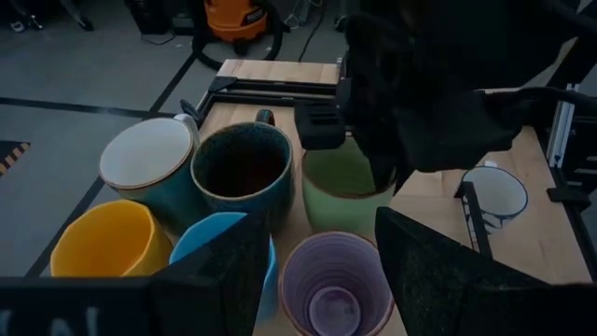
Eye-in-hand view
With a gradient filter shading the lower part of the frame, which of the pale lavender ceramic mug @ [337, 299] or the light green mug @ [342, 200] receives heavier shading?
the pale lavender ceramic mug

A scan reads the image's pixels row by row starting from the top. Which does it reach first, the light green mug @ [342, 200] or the pale lavender ceramic mug @ [337, 299]?
the light green mug

If a robot mixed up left and right and fetched what it thought was the left one of the white mug @ [502, 196] and the light green mug @ [342, 200] in this image, which would it bring, the white mug @ [502, 196] or the light green mug @ [342, 200]?
the white mug

If the white mug @ [502, 196] were turned to face the light green mug @ [342, 200], would it be facing to the left or right in the photo?
left

